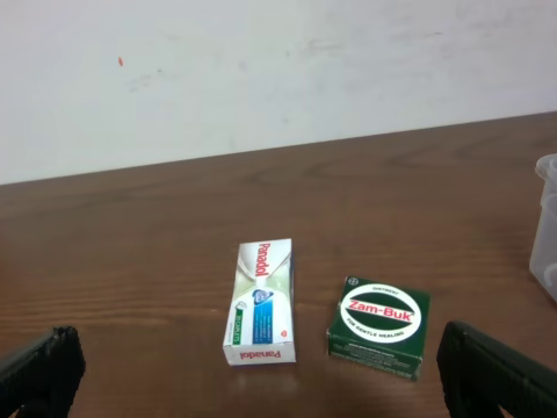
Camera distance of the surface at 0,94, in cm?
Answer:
54.2 cm
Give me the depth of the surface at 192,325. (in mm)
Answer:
314 mm
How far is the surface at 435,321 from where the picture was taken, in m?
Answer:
0.297 m
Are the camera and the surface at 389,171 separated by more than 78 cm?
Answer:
no
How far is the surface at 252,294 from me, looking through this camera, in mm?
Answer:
297 mm
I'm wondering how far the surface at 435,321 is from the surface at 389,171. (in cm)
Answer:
24.9 cm
